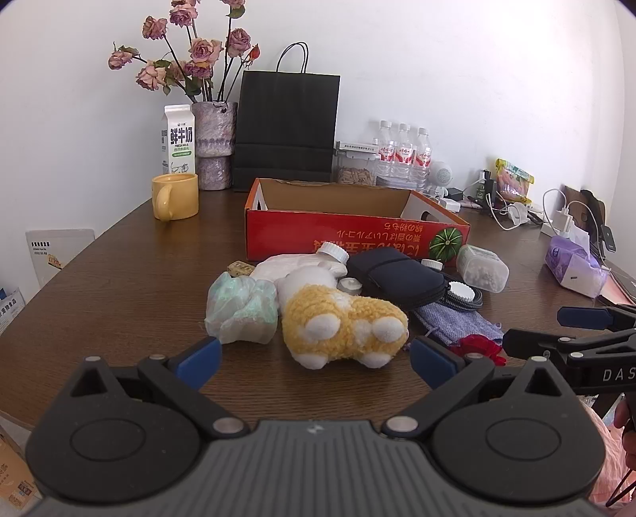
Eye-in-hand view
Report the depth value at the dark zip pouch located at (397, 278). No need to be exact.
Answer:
30 centimetres or so.
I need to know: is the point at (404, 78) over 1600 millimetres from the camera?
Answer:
no
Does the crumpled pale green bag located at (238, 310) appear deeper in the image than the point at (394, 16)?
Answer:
no
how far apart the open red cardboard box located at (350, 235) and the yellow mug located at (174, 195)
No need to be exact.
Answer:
Approximately 34 centimetres.
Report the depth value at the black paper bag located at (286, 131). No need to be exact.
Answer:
Around 71 centimetres.
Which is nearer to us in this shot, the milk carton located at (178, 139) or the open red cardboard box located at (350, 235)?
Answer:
The open red cardboard box, it seems.
